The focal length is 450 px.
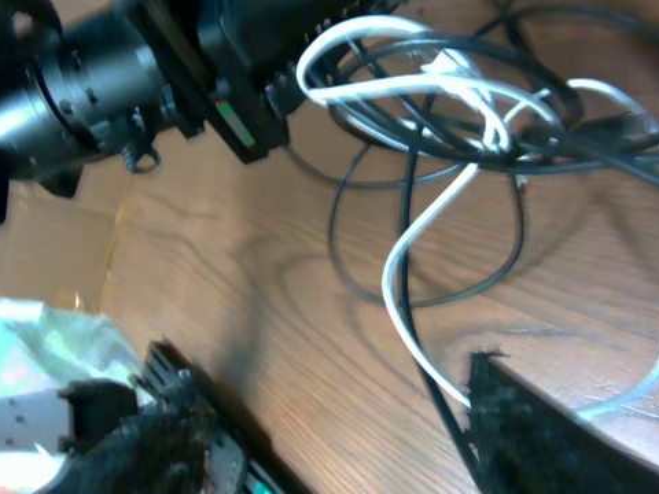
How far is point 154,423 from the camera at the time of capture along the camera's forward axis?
0.074 meters

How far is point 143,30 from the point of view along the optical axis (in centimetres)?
14.7

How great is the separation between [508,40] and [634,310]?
0.660ft

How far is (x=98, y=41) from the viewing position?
0.549 ft

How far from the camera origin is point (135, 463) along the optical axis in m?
0.067

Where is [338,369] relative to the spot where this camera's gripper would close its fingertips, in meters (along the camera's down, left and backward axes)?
(0.071, -0.010, -0.288)

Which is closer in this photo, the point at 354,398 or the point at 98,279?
the point at 354,398

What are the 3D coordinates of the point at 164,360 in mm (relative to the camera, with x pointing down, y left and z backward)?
(154, 225, -601)

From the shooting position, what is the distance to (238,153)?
0.205 m

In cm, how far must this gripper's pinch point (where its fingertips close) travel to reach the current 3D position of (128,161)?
15.3

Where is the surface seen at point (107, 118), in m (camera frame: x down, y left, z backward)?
(-0.052, 0.091, -0.179)

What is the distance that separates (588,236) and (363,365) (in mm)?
191

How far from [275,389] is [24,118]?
335 mm

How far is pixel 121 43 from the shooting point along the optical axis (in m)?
0.166

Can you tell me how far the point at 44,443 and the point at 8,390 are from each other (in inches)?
25.67

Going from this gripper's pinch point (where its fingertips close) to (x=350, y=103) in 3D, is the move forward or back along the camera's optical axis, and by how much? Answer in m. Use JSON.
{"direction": "forward", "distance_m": 0.078}

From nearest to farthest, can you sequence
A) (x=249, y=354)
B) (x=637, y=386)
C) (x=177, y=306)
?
(x=637, y=386)
(x=249, y=354)
(x=177, y=306)

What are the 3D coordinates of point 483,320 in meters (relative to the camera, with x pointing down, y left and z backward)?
(0.048, -0.101, -0.293)

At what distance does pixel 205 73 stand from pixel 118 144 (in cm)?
5.2

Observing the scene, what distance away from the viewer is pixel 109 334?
961 mm

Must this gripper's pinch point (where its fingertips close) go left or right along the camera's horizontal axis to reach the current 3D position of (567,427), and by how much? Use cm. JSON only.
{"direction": "right", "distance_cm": 3.6}

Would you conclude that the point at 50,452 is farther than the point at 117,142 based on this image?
Yes

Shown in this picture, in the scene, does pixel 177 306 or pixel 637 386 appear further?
pixel 177 306

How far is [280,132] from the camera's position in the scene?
0.196 m

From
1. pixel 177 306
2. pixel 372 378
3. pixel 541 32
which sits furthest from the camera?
pixel 177 306

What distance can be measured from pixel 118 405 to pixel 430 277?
31.3 cm

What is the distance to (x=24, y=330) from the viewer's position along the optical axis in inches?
33.86
